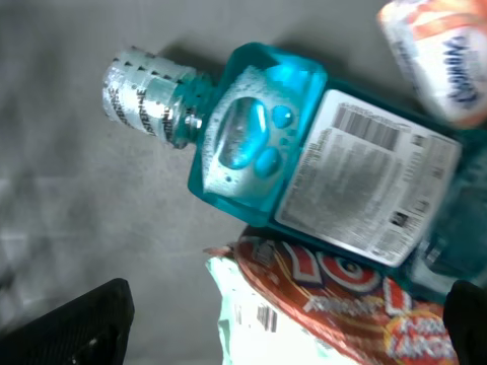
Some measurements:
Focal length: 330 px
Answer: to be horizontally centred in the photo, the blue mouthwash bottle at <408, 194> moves left.
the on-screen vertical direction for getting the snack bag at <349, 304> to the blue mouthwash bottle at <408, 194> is up
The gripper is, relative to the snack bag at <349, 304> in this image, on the left.
